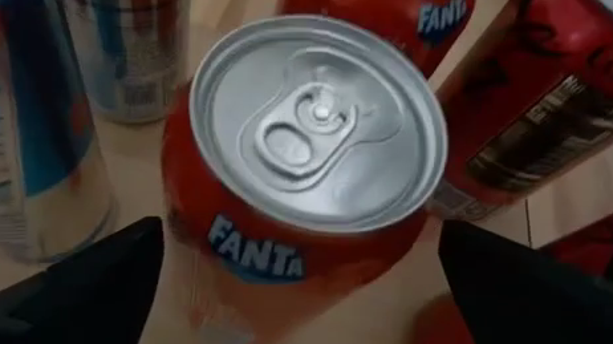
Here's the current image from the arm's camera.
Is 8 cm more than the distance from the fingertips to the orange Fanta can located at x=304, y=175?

Yep

